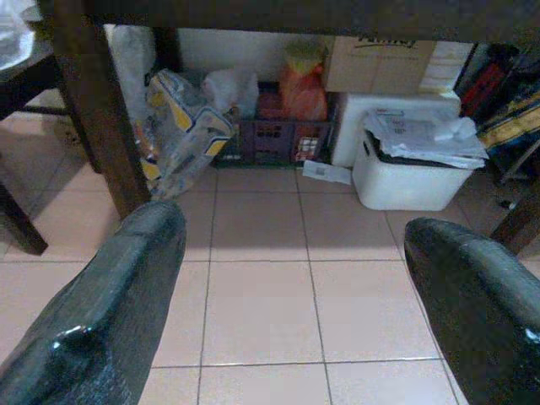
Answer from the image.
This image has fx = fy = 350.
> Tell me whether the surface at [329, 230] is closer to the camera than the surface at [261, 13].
no
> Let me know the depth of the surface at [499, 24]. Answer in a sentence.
From the lens, the surface at [499, 24] is about 51.2 centimeters away.
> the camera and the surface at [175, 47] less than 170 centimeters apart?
yes
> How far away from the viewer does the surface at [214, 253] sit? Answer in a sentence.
The distance between the lens and the surface at [214, 253] is 95.1 centimeters.
